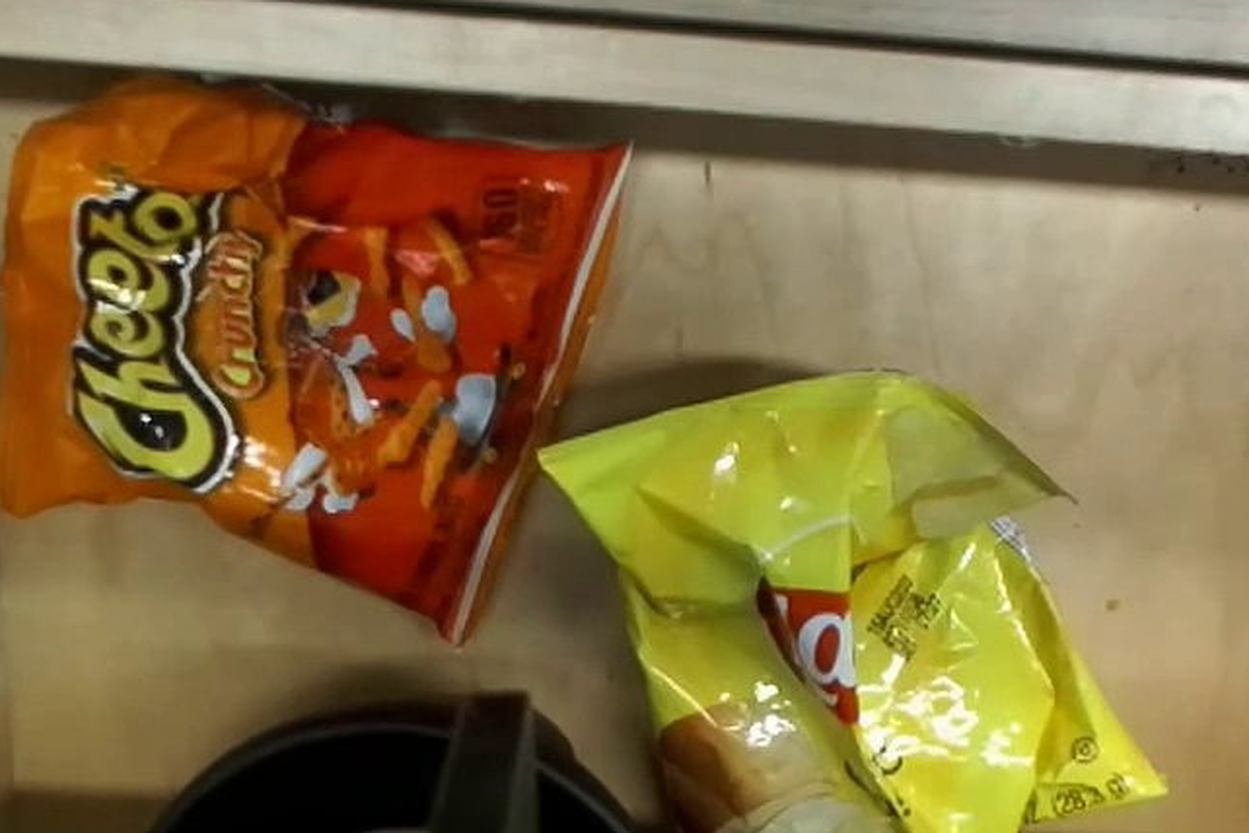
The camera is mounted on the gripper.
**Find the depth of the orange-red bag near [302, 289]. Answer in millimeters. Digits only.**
283

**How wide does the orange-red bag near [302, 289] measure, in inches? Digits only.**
4.4

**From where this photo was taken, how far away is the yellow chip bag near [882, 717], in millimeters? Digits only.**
343

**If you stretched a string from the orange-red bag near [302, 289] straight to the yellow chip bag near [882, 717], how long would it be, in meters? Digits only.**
0.165

